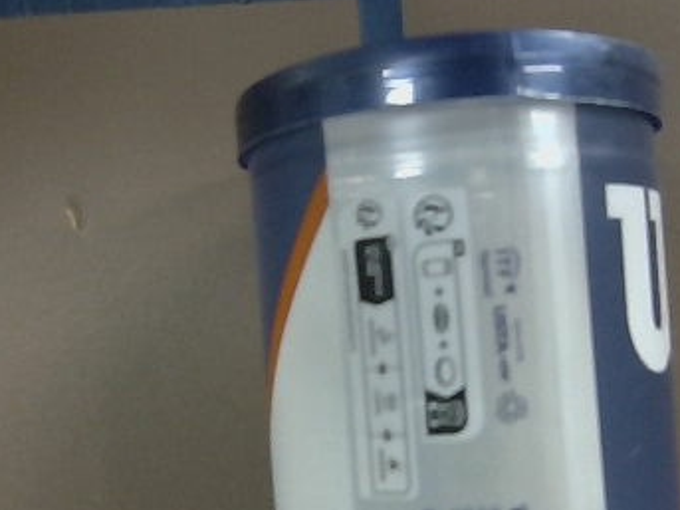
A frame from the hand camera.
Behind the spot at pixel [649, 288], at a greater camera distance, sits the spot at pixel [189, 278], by 71 mm.
